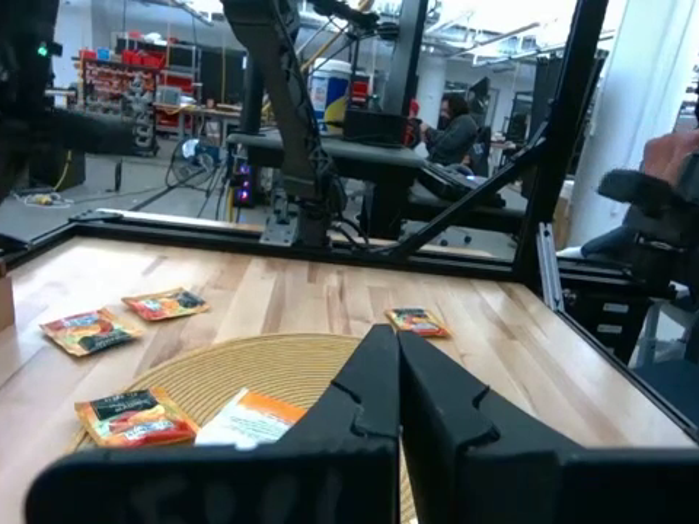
Prompt: Give me the difference in range between the spot at (364,127) and the spot at (150,380), the first being farther. Use m. Roughly is fine. Number only.
Response: 0.99

